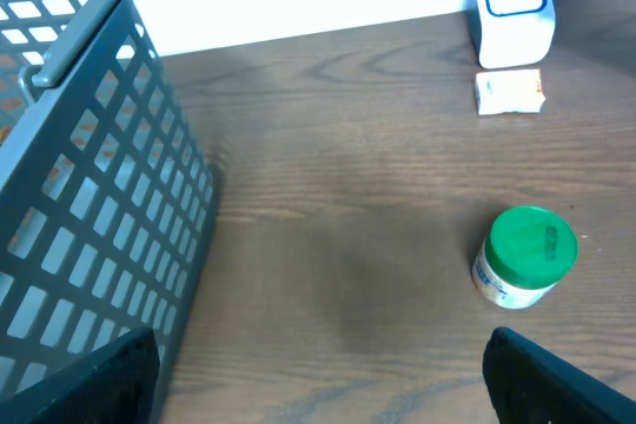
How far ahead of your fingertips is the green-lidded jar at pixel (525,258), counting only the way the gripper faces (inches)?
7.1 inches
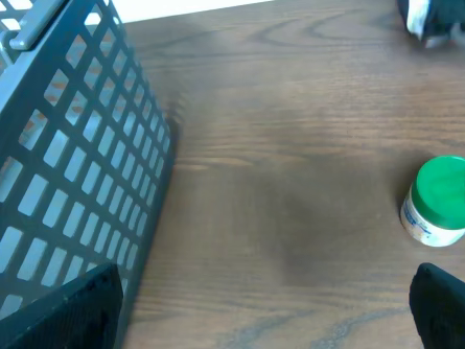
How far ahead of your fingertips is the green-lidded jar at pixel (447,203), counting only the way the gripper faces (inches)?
7.1 inches
